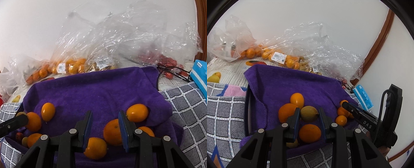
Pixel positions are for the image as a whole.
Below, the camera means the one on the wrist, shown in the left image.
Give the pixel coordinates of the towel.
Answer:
(97,90)

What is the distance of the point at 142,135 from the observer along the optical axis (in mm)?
69

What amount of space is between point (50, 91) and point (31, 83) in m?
0.192

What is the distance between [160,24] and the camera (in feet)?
0.506

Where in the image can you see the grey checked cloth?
(194,115)

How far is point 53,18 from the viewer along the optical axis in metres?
0.300

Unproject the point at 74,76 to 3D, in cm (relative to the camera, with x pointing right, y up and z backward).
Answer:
(-7.7, 2.1, -25.0)

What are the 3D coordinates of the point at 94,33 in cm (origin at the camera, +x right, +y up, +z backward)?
(-3.1, 17.4, -29.6)

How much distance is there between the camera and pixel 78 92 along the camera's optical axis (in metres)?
0.238

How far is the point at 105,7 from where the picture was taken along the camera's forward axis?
0.909 feet

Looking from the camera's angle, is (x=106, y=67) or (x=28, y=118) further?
(x=106, y=67)

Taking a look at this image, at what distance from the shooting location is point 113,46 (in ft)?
0.823

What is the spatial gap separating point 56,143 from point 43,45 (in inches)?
18.45

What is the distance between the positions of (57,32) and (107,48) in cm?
25.5

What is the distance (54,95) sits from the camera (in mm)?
245

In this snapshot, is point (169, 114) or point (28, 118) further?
point (28, 118)

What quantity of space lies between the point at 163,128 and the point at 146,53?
196 mm

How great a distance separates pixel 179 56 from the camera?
0.254 m
